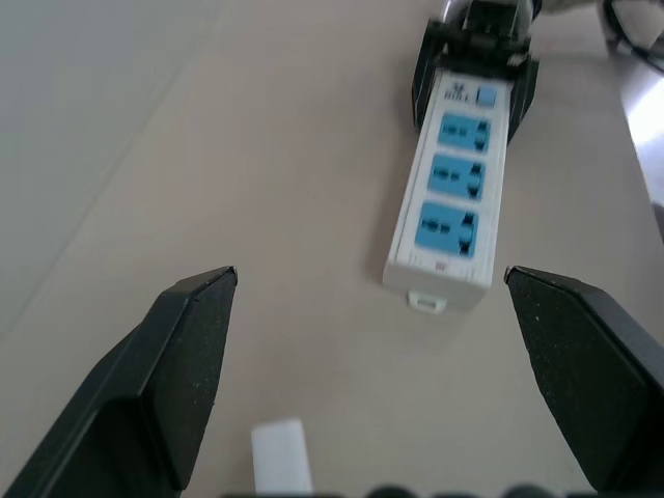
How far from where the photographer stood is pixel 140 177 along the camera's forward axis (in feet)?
0.943

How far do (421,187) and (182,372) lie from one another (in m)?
0.200

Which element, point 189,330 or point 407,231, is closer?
point 189,330

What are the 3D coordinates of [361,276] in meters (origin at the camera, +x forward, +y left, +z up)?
(0.245, -0.018, -0.015)

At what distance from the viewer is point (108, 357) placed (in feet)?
0.213

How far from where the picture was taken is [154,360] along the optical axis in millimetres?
63

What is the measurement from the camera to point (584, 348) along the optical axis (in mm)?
72

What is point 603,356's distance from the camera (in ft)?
0.221

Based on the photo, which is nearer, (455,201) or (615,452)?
(615,452)

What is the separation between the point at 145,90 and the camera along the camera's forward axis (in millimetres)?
338

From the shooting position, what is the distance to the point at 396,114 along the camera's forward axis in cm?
31.7

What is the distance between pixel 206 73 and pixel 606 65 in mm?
353

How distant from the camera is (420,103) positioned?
0.294 meters

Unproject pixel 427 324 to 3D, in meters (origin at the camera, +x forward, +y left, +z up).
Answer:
(0.231, -0.054, -0.041)

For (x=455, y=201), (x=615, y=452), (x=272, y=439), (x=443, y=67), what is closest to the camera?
(x=615, y=452)

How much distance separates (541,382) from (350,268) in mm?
166

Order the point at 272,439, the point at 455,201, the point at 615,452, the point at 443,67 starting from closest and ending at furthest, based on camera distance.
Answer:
1. the point at 615,452
2. the point at 272,439
3. the point at 455,201
4. the point at 443,67

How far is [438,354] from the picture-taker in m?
0.222

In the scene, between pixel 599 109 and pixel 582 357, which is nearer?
pixel 582 357

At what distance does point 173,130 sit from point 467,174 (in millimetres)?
220

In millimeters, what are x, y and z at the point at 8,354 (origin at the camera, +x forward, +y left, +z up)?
(220, 177, -56)

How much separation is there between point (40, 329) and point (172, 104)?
197 millimetres

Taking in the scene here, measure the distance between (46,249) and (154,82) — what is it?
171mm
